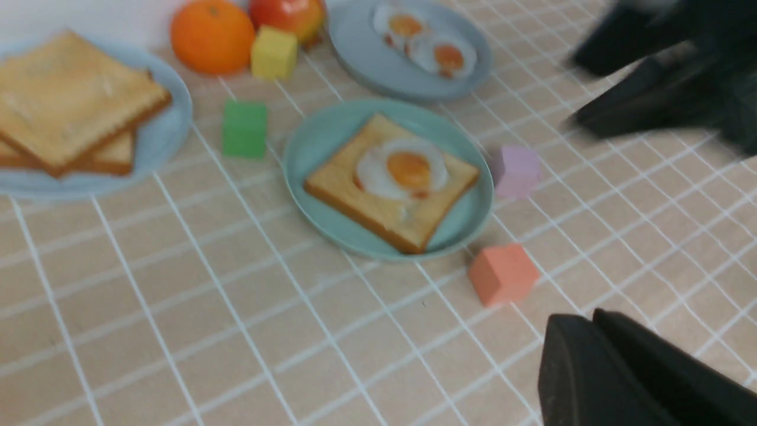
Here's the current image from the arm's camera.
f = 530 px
grip width for the yellow cube: 4cm
Distance (the yellow cube at (273, 53), the grey-blue plate at (361, 56)): 11cm
